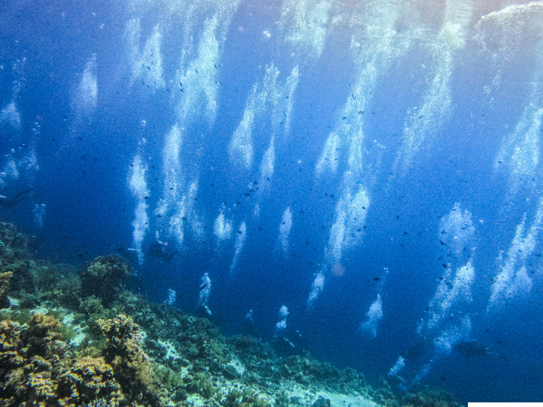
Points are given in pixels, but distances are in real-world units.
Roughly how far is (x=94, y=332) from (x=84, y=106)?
8555 centimetres

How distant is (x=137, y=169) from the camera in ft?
236

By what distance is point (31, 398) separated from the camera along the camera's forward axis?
3.31 metres

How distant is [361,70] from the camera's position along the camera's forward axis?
77.8 ft

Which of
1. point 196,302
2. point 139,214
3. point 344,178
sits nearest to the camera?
point 196,302

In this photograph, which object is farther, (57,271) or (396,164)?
(396,164)

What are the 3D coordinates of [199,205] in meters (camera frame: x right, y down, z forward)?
(-11.96, 0.29, 46.07)

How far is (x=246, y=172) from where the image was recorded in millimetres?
63199

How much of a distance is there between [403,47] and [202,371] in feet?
74.7

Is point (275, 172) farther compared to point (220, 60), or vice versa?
point (275, 172)

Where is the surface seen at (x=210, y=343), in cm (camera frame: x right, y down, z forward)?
(-225, 513, 1010)

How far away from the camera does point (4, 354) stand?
11.4 feet

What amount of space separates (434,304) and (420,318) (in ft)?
14.5

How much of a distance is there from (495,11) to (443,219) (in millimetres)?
74899

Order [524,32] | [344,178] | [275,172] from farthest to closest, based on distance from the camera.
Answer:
[275,172], [344,178], [524,32]

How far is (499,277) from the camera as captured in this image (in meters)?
49.5

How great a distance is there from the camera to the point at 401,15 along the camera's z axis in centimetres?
1704

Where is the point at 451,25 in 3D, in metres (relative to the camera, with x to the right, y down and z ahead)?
(10.77, -10.63, 16.96)

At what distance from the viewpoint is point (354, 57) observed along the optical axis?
2227 centimetres

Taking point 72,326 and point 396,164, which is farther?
point 396,164

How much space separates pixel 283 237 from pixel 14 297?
161 feet

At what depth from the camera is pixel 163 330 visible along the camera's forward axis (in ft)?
32.6

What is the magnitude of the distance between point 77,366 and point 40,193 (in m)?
38.2
